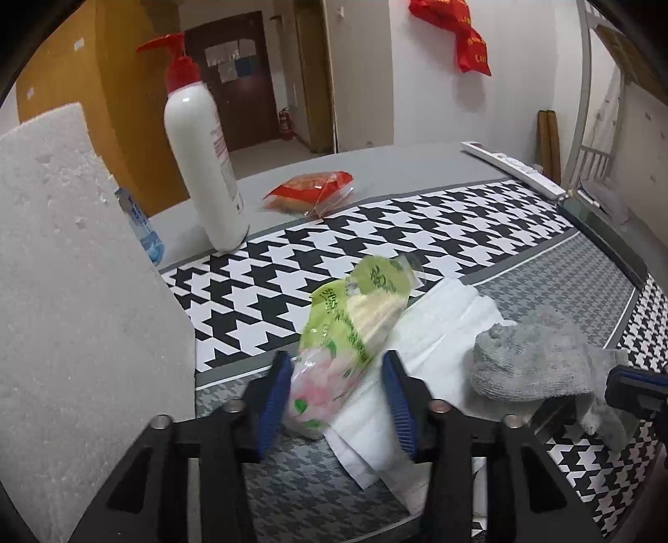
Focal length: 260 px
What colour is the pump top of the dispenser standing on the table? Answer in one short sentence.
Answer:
The pump top is red.
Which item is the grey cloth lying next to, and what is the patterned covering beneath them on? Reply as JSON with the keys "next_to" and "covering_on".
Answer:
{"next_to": "white cloth", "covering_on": "table"}
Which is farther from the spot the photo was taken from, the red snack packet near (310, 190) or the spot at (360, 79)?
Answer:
The spot at (360, 79).
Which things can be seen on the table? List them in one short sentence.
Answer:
There is a pump bottle, a red packet, a green and pink packet, a white cloth, a grey cloth, a white power strip and a white foam block.
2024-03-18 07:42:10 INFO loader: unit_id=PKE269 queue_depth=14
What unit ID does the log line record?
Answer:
PKE269
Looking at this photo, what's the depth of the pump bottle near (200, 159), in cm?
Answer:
About 14.7cm.
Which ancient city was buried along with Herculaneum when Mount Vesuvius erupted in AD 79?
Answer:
Pompeii
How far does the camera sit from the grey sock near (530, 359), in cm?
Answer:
About 9.0cm.
